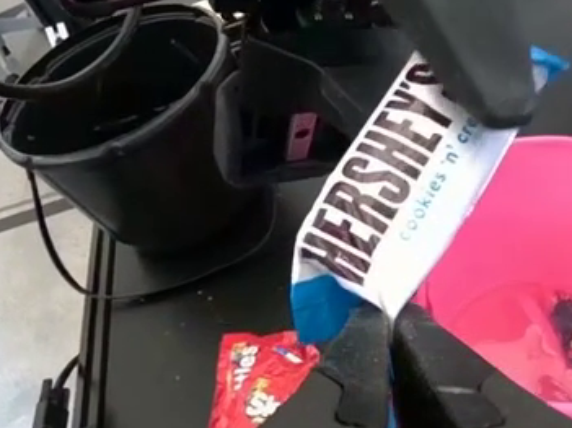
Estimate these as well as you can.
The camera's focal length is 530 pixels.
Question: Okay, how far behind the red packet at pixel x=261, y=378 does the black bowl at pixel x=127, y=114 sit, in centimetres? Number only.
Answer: 17.0

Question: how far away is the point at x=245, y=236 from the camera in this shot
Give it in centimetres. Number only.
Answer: 44.0

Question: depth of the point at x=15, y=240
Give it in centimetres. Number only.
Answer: 188.6

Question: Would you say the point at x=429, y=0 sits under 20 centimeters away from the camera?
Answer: yes

